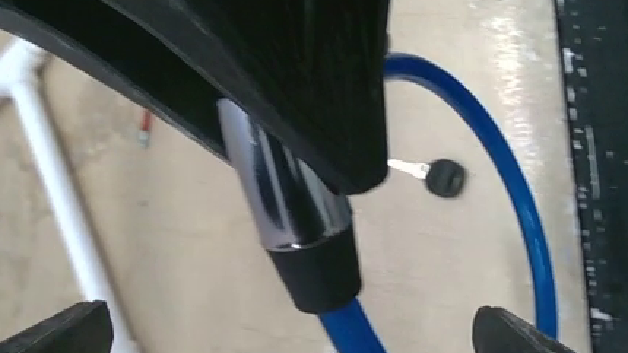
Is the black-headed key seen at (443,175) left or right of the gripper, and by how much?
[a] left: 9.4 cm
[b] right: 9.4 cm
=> [b]
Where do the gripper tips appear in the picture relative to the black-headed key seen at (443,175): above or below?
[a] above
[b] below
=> [b]
